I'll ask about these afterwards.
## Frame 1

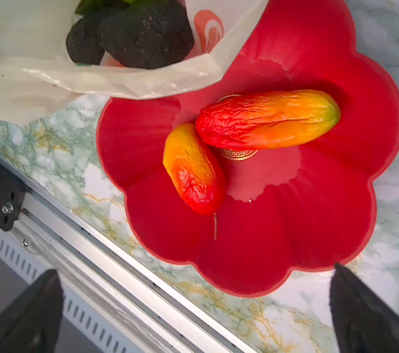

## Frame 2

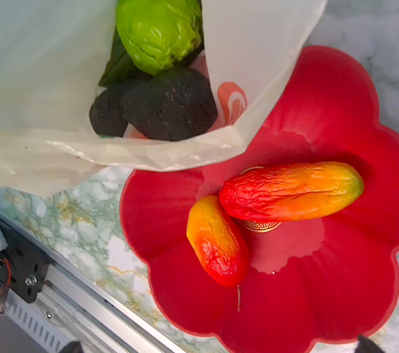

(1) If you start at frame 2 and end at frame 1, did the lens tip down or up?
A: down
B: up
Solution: A
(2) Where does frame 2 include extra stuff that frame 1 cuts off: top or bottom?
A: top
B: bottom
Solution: A
